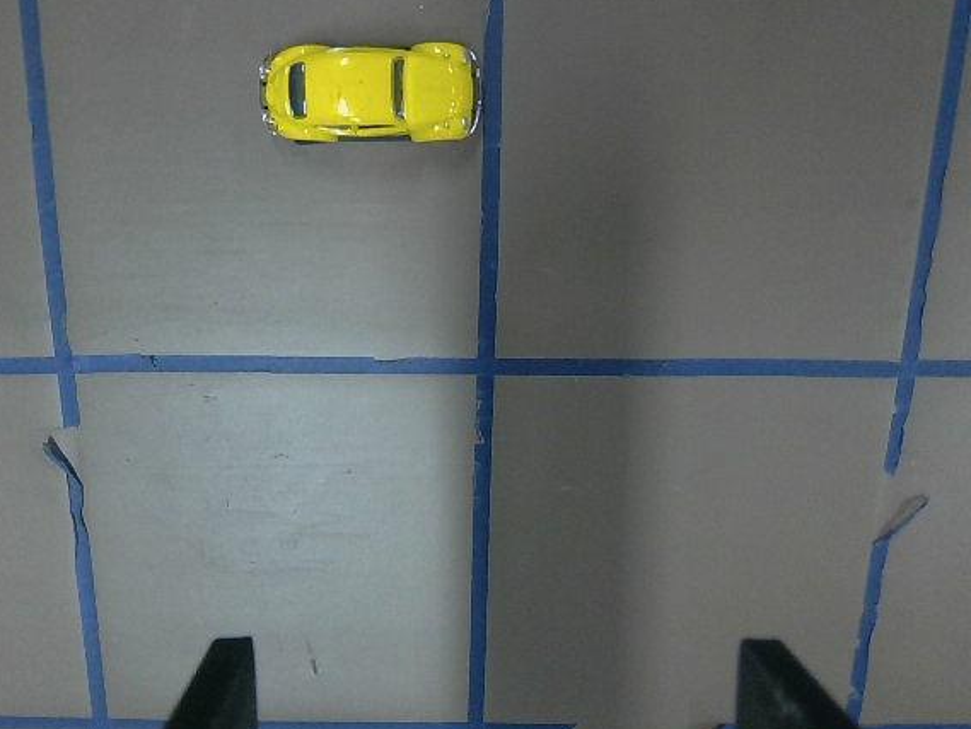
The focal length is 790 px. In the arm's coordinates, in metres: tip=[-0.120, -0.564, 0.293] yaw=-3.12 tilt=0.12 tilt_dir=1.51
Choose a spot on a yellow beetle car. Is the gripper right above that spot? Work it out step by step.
Yellow beetle car: at (325, 93)
Spot straight below the gripper: (456, 355)
Gap right in the image ≈ -0.064 m
Gap up in the image ≈ 0.139 m
Image right, in the arm's axes = (cos(yaw), sin(yaw)) = (cos(-3.12), sin(-3.12)) = (-1.000, -0.022)
Image up, in the arm's axes = (-sin(yaw), cos(yaw)) = (0.022, -1.000)
Move = gap right * image right + gap up * image up = -0.064 * (-1.000, -0.022) + 0.139 * (0.022, -1.000) = (0.067, -0.138) m
Target = tip + move = (-0.120, -0.564) + (0.067, -0.138) = (-0.053, -0.702) m
Length of the move = sqrt(0.067^2 + (-0.138)^2) = 0.153 m
Lined up (within 0.02 m)? 0.153 >= 0.02, so no
